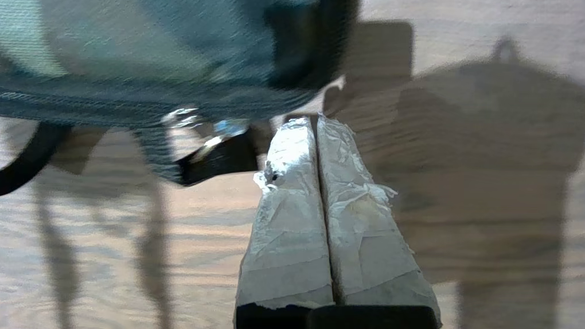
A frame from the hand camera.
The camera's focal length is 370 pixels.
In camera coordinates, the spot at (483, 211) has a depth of 32cm.
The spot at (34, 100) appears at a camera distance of 12cm.
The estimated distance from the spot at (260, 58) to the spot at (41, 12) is 7cm.
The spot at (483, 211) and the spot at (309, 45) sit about 27cm from each other.
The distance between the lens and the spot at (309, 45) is 11cm.
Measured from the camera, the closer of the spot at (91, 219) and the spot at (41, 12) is the spot at (41, 12).
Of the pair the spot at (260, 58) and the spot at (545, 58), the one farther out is the spot at (545, 58).
